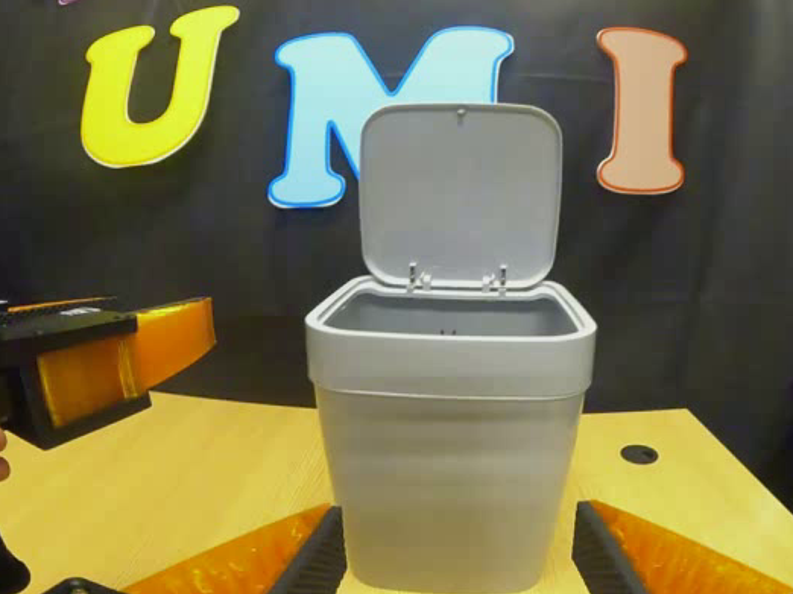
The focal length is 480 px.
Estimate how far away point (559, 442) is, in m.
0.306
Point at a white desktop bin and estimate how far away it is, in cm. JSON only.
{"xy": [453, 362], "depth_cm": 28.0}
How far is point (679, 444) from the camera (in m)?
0.602
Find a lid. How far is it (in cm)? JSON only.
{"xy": [461, 157], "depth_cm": 41.2}
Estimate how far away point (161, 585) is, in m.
0.080
